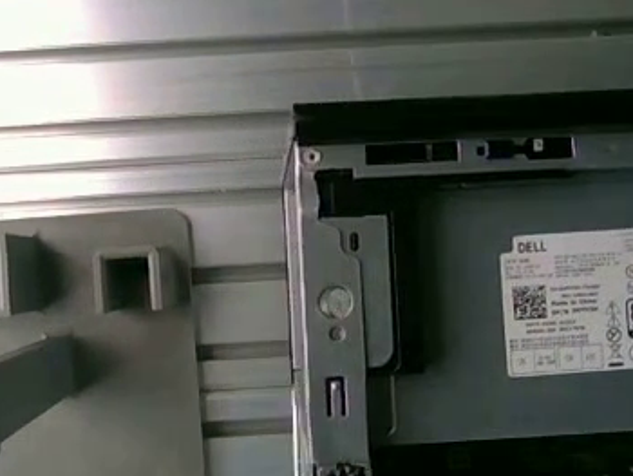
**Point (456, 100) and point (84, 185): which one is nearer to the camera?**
Depth-wise, of point (456, 100) and point (84, 185), the nearer is point (456, 100).

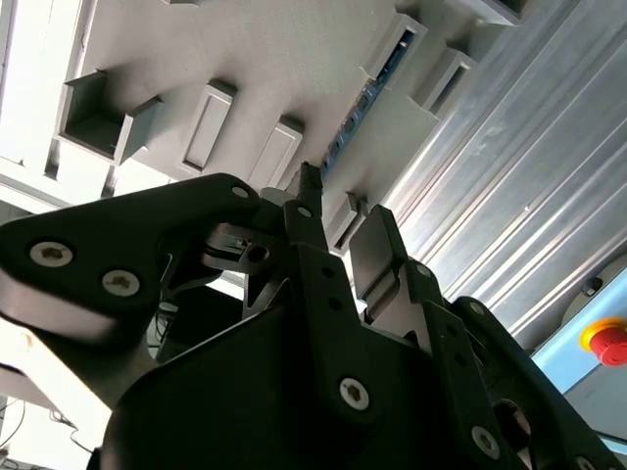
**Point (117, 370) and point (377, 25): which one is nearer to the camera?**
Depth-wise, of point (117, 370) and point (377, 25), the nearer is point (117, 370).

